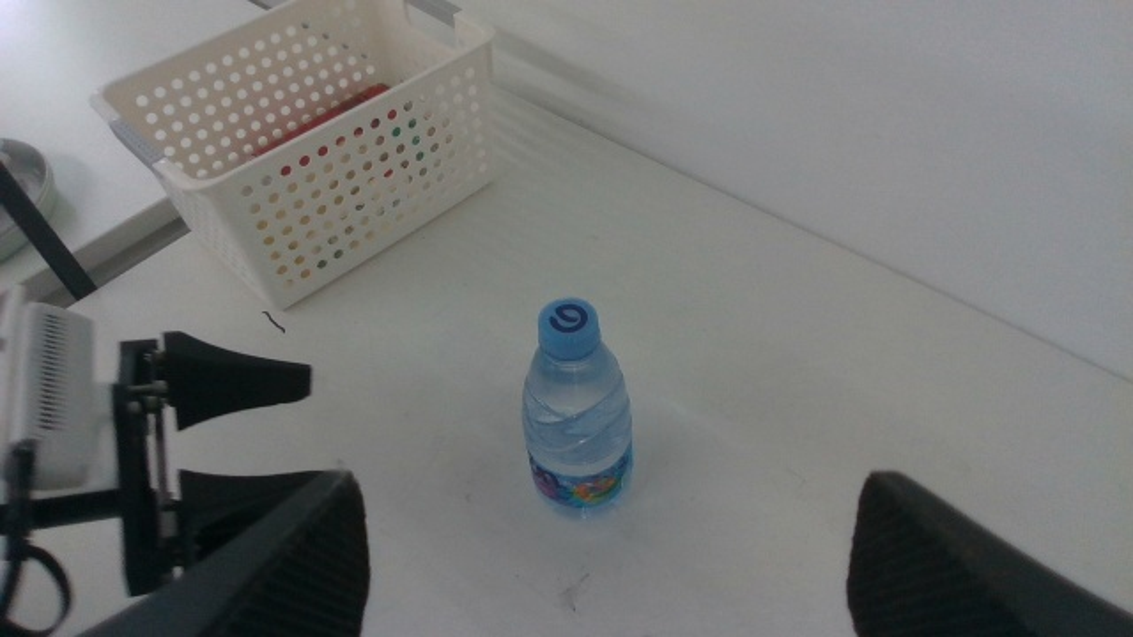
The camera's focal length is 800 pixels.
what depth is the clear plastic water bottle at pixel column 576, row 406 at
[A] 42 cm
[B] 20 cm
A
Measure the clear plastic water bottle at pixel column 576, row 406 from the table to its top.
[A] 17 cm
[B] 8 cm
A
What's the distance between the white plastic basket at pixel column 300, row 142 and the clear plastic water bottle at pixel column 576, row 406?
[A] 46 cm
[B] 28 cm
B
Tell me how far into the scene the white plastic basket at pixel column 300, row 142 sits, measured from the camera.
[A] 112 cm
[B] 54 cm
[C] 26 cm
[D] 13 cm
B
